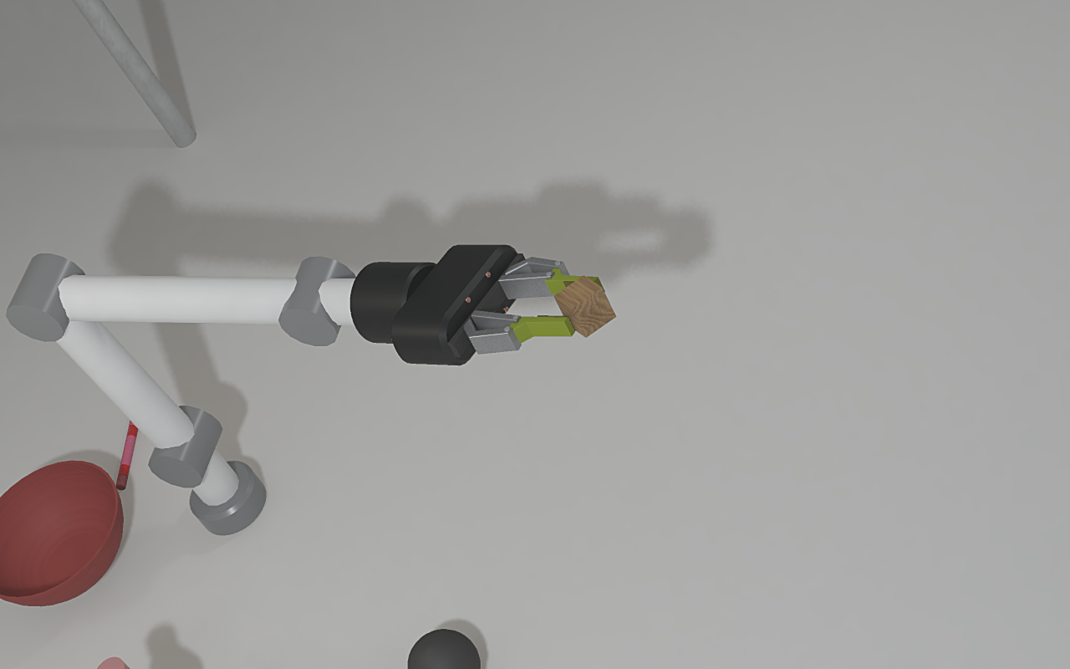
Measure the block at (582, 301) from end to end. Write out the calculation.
Physical size ≈ 4.3 cm
Edge pixels: (571, 284), (600, 327)
Size in the image = √((600 - 571)² + (327 - 284)²) = 52 px
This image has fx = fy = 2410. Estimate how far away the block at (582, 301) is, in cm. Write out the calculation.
Depth = focal length × physical size / size in the image = 2410 × 4.3 / 52 = 199.3 cm
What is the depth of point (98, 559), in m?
2.410
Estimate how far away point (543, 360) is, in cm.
242.6
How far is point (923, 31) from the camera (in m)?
2.512
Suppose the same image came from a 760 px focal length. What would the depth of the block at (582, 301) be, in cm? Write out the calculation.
Depth = focal length × physical size / size in the image = 760 × 4.3 / 52 = 62.8 cm
